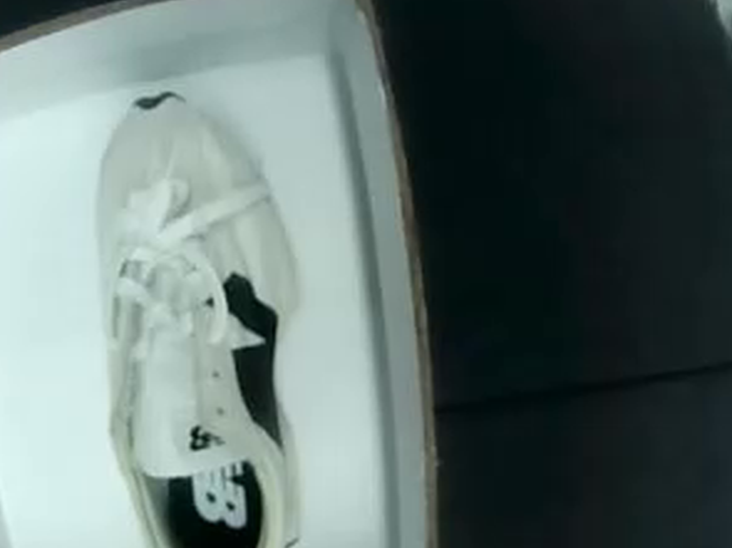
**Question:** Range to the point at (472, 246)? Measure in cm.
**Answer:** roughly 34.0cm

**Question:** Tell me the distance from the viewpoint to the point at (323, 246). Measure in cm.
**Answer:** roughly 32.6cm

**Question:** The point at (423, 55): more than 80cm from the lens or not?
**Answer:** no

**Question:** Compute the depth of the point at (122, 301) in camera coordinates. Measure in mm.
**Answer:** roughly 222mm

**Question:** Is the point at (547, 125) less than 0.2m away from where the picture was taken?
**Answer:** no

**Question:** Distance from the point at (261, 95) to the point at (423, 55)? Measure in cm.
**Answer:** roughly 11.4cm

